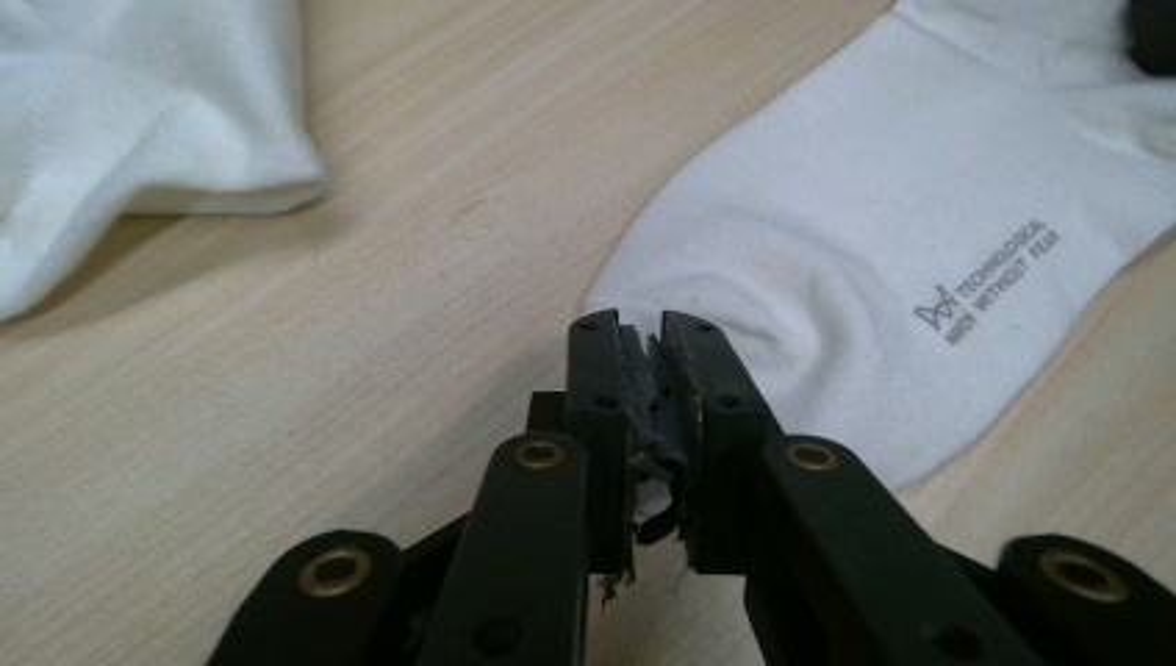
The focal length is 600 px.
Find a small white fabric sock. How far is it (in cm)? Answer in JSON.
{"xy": [897, 231], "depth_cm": 13.1}
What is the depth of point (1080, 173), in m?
0.145
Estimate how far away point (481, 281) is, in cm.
12.1
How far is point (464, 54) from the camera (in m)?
0.142
